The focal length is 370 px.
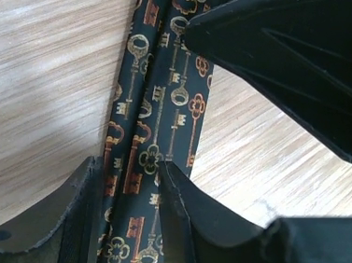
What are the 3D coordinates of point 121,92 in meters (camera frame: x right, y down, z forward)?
(-0.022, -0.016, 0.149)

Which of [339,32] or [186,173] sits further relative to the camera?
[186,173]

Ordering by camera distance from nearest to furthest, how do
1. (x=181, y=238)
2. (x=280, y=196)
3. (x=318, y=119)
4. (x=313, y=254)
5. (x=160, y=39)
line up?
(x=313, y=254) < (x=181, y=238) < (x=318, y=119) < (x=160, y=39) < (x=280, y=196)

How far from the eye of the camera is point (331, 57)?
0.385 ft

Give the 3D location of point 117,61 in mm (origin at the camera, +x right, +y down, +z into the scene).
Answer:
(-25, -30, 152)

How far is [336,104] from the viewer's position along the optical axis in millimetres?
130

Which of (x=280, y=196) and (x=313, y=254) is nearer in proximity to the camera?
(x=313, y=254)

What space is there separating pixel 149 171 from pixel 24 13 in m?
0.08

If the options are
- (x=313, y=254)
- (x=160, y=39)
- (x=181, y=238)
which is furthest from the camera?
(x=160, y=39)

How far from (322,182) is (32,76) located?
0.642ft

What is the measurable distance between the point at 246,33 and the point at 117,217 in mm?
87

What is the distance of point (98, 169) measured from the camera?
0.14 m

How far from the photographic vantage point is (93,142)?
14.9 cm

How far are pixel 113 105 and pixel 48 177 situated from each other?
3.9cm

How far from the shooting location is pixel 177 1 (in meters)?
0.15

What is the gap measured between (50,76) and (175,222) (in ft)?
0.25

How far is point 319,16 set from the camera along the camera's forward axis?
110 mm

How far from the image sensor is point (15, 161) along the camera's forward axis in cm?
13.1

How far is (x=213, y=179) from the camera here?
19.2 centimetres

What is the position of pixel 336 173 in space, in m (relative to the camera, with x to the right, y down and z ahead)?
(0.106, 0.028, 0.257)

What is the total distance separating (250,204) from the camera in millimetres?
210

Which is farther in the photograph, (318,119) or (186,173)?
(186,173)

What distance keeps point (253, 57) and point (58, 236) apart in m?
0.10
